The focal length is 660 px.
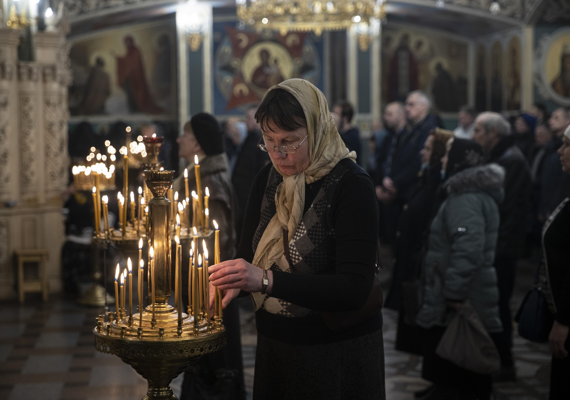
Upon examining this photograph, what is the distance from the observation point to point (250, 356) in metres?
4.93

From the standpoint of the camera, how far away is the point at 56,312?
6.34m

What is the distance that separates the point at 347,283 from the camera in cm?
176

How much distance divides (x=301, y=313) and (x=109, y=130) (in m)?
13.6

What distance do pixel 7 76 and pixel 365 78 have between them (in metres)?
8.70

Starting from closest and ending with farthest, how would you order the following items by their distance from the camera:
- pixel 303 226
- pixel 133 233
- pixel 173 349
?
pixel 173 349
pixel 303 226
pixel 133 233

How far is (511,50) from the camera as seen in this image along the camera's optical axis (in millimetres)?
13844

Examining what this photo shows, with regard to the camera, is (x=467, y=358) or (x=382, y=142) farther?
(x=382, y=142)

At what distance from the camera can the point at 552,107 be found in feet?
42.8

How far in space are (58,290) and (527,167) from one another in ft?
16.5

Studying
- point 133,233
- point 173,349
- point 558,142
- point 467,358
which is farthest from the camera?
point 558,142

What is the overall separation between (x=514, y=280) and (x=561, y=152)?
1656 millimetres

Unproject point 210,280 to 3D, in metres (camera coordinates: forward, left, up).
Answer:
(1.67, 0.19, -0.21)

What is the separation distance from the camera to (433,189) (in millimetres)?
3996

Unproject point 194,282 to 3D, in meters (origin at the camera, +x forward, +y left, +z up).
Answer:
(1.70, 0.23, -0.21)

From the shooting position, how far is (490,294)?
3.54 m

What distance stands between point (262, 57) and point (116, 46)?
334 centimetres

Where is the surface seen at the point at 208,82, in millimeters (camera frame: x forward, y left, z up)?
(14039, 1640, 2511)

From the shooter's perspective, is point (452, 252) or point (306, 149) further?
point (452, 252)

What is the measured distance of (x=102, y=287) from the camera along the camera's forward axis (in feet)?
22.7

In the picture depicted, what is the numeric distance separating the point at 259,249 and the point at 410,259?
8.37 ft

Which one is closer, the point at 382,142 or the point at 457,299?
the point at 457,299

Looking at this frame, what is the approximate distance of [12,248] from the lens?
699 centimetres
